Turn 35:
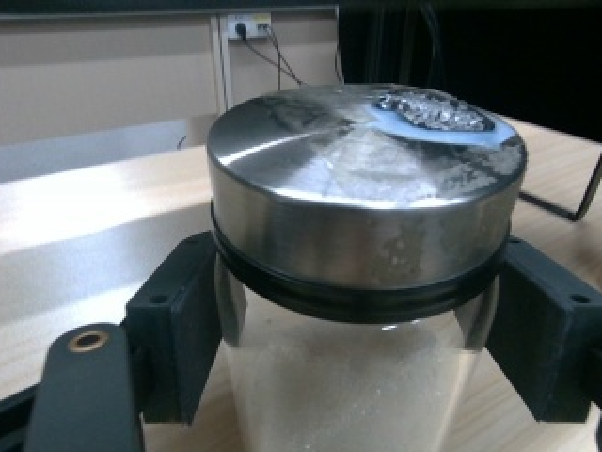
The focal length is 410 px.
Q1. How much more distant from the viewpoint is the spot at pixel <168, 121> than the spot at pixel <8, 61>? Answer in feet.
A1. Close to 1.1 feet.

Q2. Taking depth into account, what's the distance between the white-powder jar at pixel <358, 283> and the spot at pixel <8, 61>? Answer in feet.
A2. Close to 4.8 feet.

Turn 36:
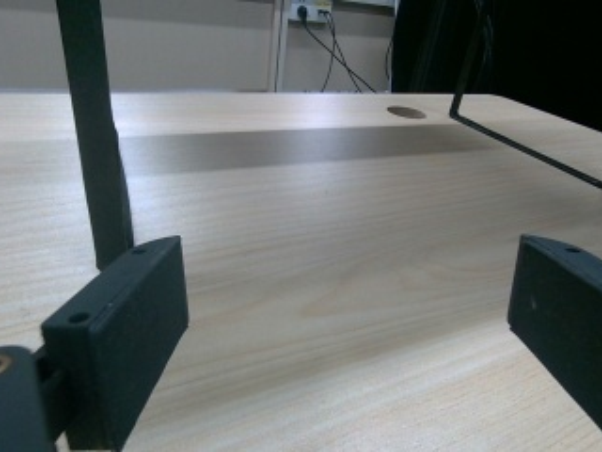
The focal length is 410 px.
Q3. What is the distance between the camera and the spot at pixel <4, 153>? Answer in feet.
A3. About 1.1 feet.

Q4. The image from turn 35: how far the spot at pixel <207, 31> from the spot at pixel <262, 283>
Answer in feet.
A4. About 5.2 feet apart.

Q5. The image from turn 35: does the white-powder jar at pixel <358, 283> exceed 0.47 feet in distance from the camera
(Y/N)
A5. N

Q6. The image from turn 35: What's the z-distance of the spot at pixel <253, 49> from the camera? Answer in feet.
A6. 5.2 feet.

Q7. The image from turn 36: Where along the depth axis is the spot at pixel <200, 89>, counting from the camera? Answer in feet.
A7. Depth: 5.1 feet.

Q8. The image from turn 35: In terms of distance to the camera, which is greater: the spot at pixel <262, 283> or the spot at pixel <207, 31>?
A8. It's the spot at pixel <207, 31>.

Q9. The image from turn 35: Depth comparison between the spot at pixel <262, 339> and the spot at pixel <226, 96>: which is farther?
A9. The more distant is the spot at pixel <226, 96>.

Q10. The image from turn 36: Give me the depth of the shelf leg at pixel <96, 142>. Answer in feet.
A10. The camera is 0.5 feet from the shelf leg at pixel <96, 142>.

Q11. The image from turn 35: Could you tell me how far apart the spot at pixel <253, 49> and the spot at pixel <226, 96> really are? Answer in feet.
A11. Around 0.7 feet.

